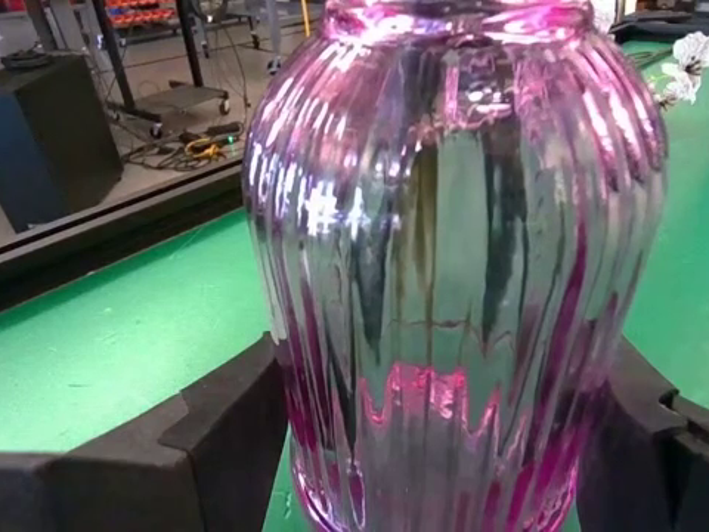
**How far off is the point at <238, 489> from whoever took this picture, in cm? Answer in JSON.**
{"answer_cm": 7.4}

**Say which is nearer to the lens: the point at <33, 269> or the point at <684, 373>. Answer in JSON.**
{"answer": "point at <684, 373>"}

**For this image, is the point at <454, 359> less than 8 cm away from the camera? Answer in JSON.**
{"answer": true}

**what depth is the point at <516, 454> at
(in cm) Answer in JSON.**
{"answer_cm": 7.0}

